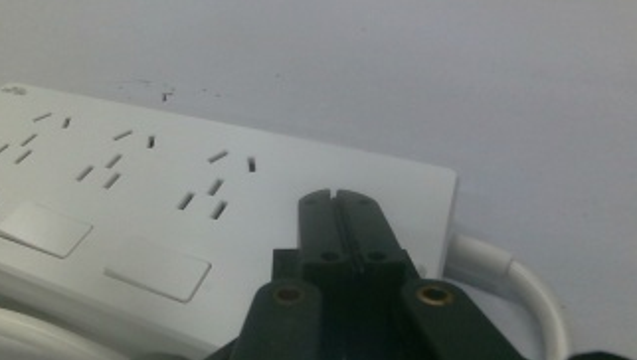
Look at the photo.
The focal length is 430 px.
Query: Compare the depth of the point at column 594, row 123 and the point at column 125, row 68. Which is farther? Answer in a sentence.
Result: The point at column 125, row 68 is more distant.
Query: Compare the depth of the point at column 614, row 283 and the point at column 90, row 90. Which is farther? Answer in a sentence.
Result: The point at column 90, row 90 is more distant.
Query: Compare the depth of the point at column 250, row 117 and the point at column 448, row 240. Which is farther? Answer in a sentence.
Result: The point at column 250, row 117 is more distant.
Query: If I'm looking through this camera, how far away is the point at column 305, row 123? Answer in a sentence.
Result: That's 0.212 meters.
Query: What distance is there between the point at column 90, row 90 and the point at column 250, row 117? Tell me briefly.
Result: Around 0.101 meters.
